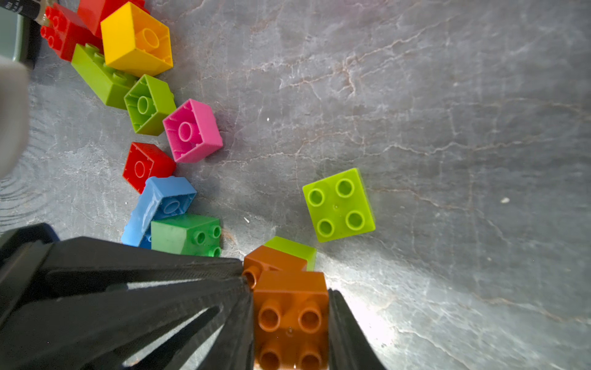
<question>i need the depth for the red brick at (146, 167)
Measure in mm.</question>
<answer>Somewhere near 170 mm.</answer>
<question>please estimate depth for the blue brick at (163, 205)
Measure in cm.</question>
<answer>Around 16.1 cm.</answer>
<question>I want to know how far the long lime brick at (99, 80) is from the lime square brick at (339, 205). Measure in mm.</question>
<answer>approx 213 mm</answer>
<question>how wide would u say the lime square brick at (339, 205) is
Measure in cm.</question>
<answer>Somewhere near 3.2 cm.</answer>
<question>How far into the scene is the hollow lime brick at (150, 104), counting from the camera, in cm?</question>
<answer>The depth is 16.4 cm.</answer>
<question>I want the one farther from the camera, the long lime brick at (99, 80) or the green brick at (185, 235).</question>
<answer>The long lime brick, by depth.</answer>
